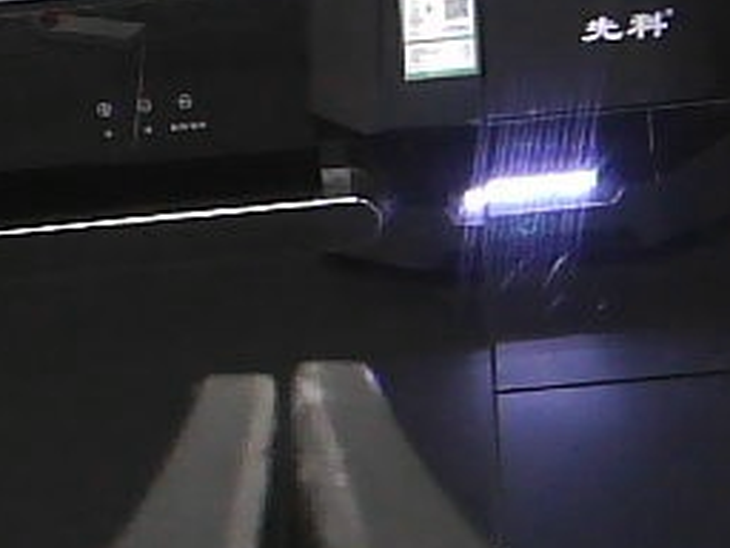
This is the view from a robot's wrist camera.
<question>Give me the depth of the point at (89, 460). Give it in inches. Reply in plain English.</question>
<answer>Close to 38.6 inches.</answer>
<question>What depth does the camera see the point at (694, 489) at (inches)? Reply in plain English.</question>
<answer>It's roughly 40.9 inches from the lens.</answer>
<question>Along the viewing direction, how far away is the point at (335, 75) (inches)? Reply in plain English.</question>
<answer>It's 33.4 inches away.</answer>
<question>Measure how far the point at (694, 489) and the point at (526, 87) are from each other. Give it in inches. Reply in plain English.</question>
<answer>Roughly 13.5 inches.</answer>
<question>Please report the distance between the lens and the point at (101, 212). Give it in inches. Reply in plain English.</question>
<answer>Approximately 34.4 inches.</answer>
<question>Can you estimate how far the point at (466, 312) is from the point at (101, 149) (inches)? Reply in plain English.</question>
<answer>Roughly 10.3 inches.</answer>
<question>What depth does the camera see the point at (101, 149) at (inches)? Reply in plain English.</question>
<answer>I'd say 33.9 inches.</answer>
